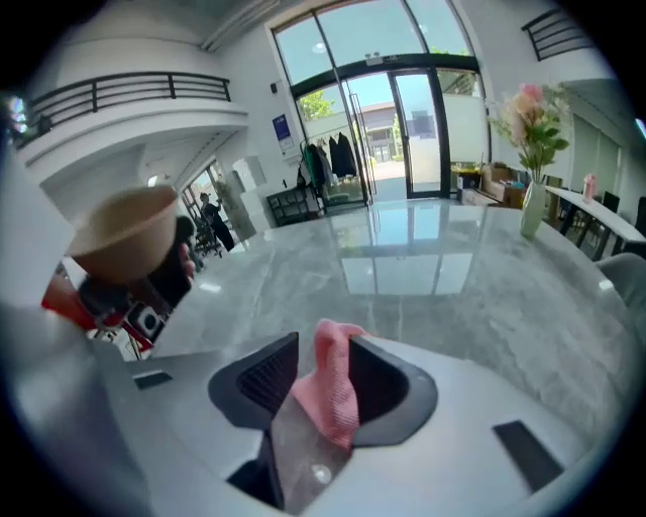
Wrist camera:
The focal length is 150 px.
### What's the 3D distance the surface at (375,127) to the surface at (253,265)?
10.4 ft

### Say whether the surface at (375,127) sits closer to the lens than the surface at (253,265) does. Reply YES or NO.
NO

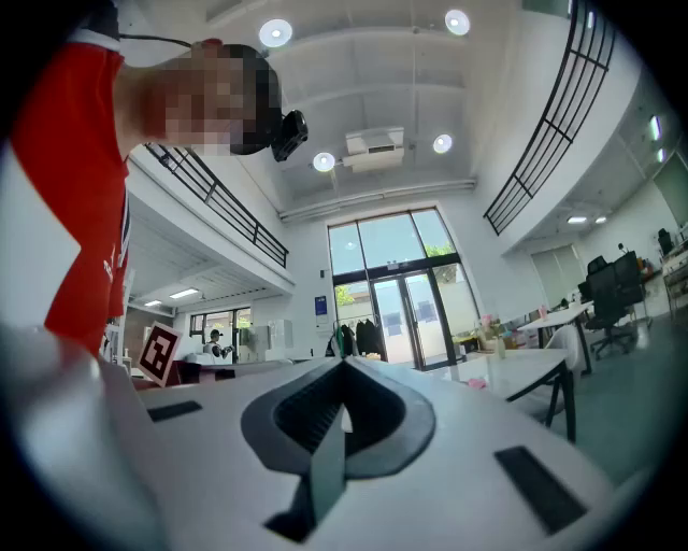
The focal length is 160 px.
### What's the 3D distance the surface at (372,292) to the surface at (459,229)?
10.1 ft

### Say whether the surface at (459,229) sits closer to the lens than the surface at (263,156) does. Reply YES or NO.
NO

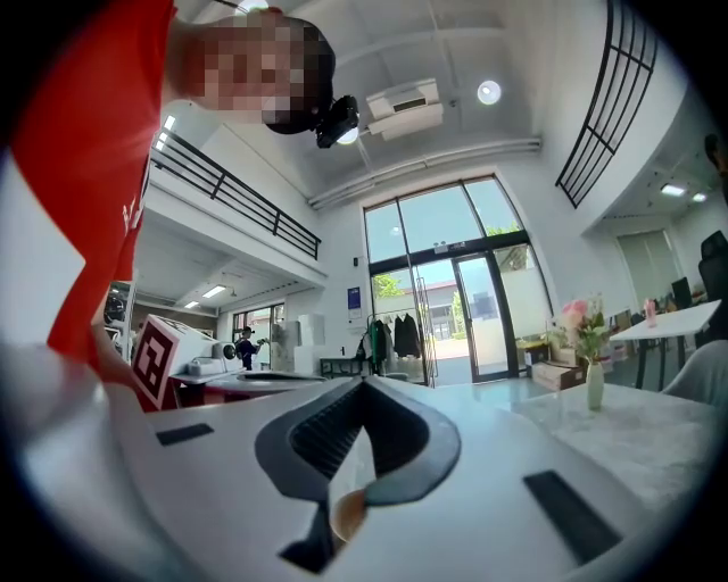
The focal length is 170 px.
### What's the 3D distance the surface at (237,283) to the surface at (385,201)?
14.3 ft

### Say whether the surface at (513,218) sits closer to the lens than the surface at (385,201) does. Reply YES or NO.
YES

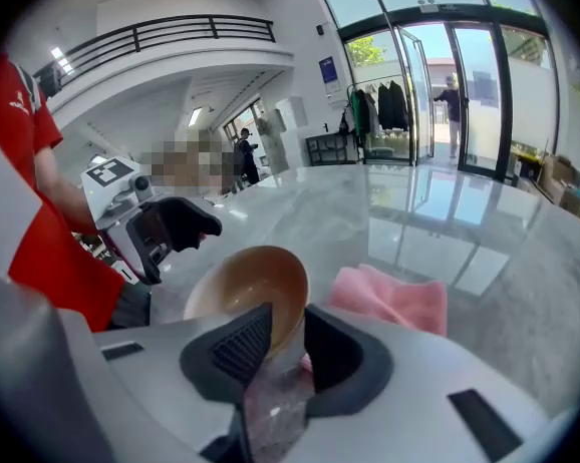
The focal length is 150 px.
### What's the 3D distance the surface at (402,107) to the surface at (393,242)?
9.4 ft

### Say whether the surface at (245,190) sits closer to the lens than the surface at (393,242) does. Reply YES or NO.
NO

